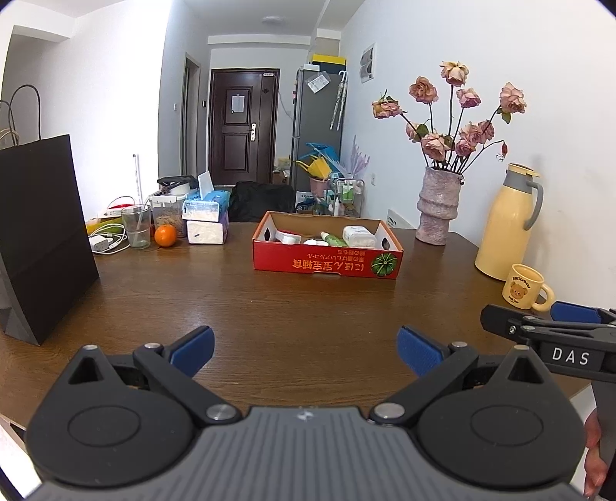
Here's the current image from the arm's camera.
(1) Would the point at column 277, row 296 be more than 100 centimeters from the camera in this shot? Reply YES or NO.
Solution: NO.
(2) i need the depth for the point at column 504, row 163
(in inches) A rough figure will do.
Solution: 32 inches.
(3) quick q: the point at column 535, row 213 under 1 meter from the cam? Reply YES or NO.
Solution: YES.
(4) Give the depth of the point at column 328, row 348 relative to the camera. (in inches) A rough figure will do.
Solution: 17 inches.
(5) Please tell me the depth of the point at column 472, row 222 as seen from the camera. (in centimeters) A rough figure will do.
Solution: 101 centimeters.
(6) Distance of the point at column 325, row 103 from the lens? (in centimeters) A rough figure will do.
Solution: 297 centimeters.
